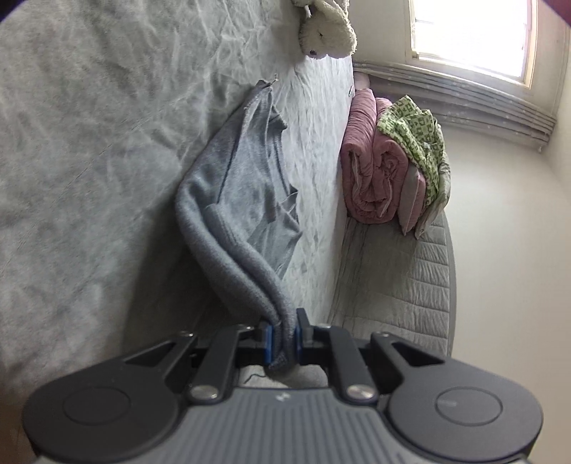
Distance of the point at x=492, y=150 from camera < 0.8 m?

No

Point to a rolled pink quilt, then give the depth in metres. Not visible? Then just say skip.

x=370, y=157, 1.073 m

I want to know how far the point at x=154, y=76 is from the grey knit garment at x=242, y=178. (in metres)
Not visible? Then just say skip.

0.149 m

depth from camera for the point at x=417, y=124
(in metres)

1.118 m

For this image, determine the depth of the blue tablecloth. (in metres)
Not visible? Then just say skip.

skip

